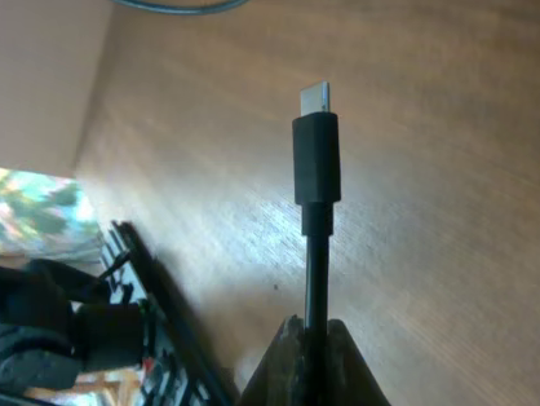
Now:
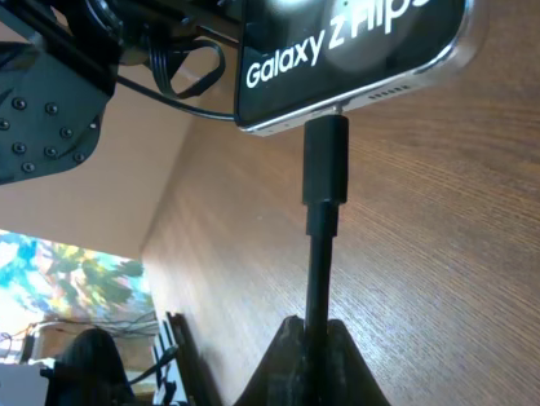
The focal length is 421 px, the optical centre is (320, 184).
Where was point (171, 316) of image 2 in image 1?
[117, 225]
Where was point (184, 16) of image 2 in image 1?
moved
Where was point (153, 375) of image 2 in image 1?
[106, 280]
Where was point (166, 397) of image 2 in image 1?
[124, 297]
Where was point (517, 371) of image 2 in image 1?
[473, 210]
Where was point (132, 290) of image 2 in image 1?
[67, 220]
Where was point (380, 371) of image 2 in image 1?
[342, 235]
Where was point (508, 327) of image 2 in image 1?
[464, 173]
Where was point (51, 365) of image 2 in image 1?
out of view
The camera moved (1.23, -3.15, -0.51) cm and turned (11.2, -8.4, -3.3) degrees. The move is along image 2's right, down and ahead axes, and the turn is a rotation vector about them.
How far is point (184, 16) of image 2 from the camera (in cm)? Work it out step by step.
Match in image 1: it moved, so can't triangulate
Depth ≈ 17.3 cm
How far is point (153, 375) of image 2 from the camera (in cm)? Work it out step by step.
Match in image 1: (106, 280)
Lens distortion: small
Without the rotation = (106, 280) rotated by (-11.2, 8.4, 3.3) degrees = (161, 351)
Shift in y = 351 − 375 = -24 px
Pixels from centre = 351 − 184 = 167 px
Depth = (focal length × move down − pixels from centre × move ahead) / shift = (421 × (-3.15) − 167 × (-0.51)) / (-24) = (-1326.15 − (-85.17)) / (-24) = -1240.98 / (-24) = 51.7 cm
